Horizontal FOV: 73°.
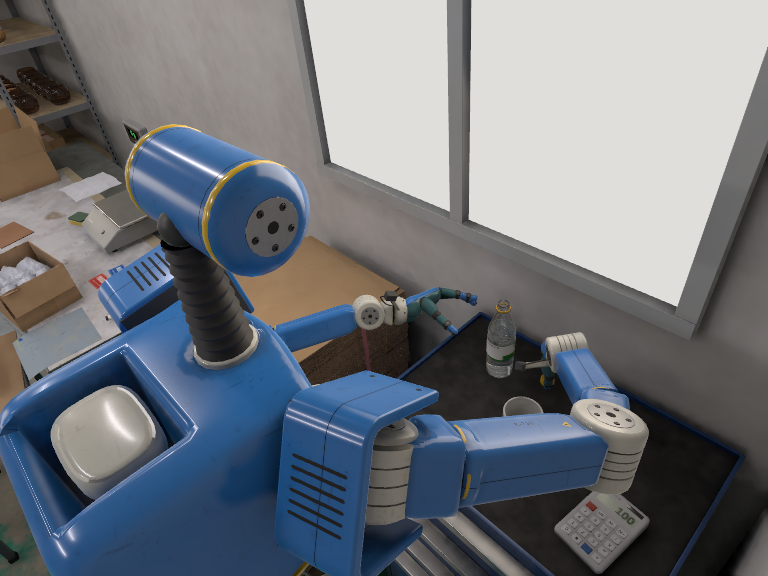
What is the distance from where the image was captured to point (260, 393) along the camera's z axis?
1.892ft

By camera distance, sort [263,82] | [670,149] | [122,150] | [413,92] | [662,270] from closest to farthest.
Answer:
[670,149] → [662,270] → [413,92] → [263,82] → [122,150]

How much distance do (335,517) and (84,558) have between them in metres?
0.224

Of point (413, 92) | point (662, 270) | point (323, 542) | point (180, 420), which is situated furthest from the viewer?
point (413, 92)

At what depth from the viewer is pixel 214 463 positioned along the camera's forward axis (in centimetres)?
52.2

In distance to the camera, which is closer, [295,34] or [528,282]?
[528,282]

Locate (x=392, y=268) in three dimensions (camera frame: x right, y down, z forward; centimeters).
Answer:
(2.7, -6.3, 167.1)

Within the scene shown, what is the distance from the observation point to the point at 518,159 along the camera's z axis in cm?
108.7

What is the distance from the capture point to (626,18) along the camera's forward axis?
80.4cm

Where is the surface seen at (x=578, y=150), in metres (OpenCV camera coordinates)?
(0.365, -0.258, 0.975)

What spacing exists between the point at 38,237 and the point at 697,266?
2556mm

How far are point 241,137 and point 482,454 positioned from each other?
1.761 metres

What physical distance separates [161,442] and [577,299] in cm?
91.3

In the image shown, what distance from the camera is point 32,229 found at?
240.4 cm

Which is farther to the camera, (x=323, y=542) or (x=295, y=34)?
(x=295, y=34)

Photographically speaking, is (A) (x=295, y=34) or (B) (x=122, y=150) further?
(B) (x=122, y=150)

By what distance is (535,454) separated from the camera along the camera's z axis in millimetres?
595

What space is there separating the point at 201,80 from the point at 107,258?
0.822 m

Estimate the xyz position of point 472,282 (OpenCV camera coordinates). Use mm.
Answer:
(240, -15, 1406)

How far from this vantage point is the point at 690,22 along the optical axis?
2.444 feet

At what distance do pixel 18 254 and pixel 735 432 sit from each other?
234.3cm

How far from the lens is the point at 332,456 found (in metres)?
0.490

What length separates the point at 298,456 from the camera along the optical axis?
0.513 meters
